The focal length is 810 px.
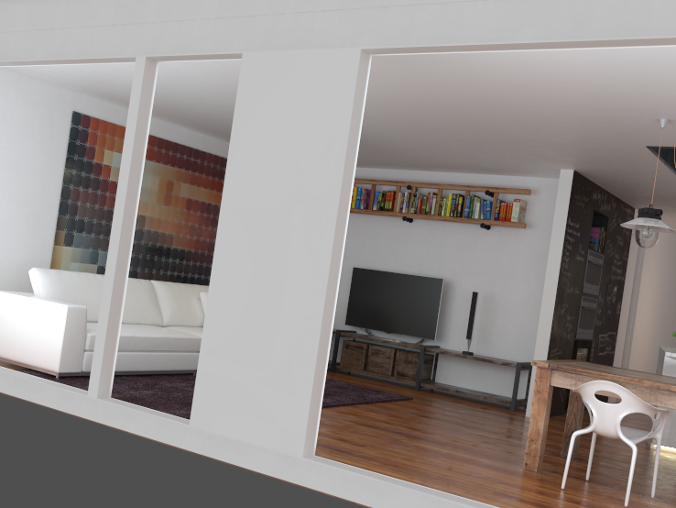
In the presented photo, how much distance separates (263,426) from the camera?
4.25m

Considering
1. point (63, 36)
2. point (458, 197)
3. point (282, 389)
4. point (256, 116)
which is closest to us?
point (282, 389)

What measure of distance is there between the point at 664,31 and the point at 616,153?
3658mm

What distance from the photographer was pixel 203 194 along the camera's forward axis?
9.46 metres

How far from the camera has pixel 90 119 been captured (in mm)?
8108

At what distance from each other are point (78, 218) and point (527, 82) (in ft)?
15.8

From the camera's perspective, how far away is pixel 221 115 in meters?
8.05

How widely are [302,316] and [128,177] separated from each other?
158 centimetres

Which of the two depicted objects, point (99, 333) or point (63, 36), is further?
point (63, 36)

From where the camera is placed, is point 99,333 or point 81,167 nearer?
point 99,333

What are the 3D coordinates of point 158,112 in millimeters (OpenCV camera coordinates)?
(-1802, -1424, 8386)

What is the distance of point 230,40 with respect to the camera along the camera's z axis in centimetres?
481

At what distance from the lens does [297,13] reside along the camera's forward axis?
4.55 metres

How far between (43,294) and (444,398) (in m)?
4.13

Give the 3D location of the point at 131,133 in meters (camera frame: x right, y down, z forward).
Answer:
(-1.25, -0.73, 5.05)

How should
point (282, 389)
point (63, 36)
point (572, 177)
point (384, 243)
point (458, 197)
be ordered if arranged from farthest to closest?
point (384, 243), point (458, 197), point (572, 177), point (63, 36), point (282, 389)

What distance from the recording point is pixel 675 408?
4879 millimetres

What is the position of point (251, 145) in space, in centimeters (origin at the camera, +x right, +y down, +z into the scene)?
(-47, -59, 450)

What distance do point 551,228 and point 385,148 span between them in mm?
1996

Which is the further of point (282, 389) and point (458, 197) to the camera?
point (458, 197)

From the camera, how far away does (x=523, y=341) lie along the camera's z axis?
28.5 ft

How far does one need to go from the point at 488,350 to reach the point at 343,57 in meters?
5.36

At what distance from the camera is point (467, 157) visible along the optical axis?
822cm
